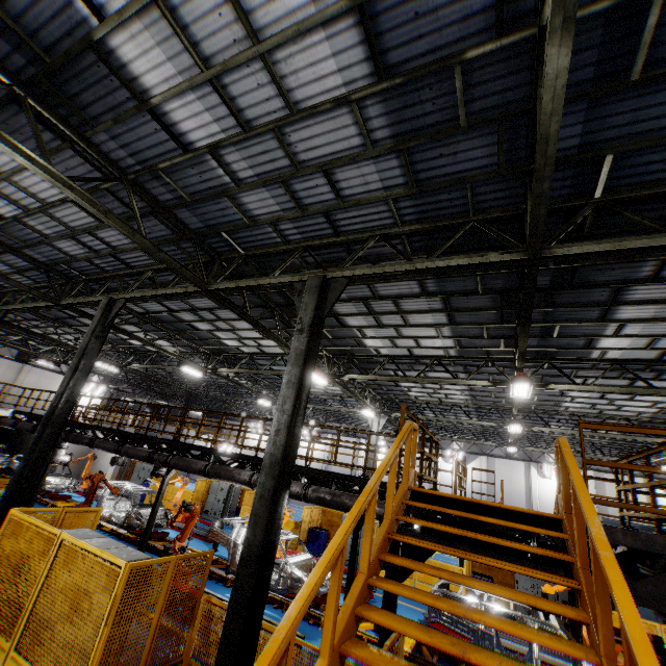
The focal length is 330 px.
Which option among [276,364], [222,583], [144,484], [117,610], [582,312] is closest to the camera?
[117,610]

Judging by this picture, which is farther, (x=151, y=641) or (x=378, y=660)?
(x=151, y=641)

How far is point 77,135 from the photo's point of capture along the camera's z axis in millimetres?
6250

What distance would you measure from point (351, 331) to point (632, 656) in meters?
10.9

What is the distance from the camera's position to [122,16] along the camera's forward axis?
14.3 feet

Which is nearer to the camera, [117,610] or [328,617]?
[328,617]

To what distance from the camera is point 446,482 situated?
3144cm

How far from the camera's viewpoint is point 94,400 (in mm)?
34344

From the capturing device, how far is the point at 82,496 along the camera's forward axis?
20734 mm

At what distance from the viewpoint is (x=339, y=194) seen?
653cm

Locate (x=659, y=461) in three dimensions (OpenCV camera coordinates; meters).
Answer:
(18.74, 7.38, 19.12)

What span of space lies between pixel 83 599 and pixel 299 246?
771 centimetres

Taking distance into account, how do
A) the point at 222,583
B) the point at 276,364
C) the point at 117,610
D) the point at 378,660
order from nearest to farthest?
the point at 378,660 < the point at 117,610 < the point at 222,583 < the point at 276,364

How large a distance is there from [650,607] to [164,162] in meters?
9.93

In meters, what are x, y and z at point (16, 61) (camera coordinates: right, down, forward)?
(-5.00, -4.27, 5.25)

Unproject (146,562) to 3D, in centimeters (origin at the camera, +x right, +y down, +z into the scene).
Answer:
(-317, 389, 565)

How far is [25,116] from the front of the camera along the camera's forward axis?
20.3 ft

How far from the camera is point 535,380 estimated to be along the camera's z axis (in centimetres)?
1399

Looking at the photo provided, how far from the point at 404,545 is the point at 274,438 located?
2.71 metres

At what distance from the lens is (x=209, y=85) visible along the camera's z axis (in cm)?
505

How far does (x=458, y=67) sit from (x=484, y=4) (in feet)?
1.95

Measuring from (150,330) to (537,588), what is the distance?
19.1 meters

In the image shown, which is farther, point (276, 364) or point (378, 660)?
point (276, 364)
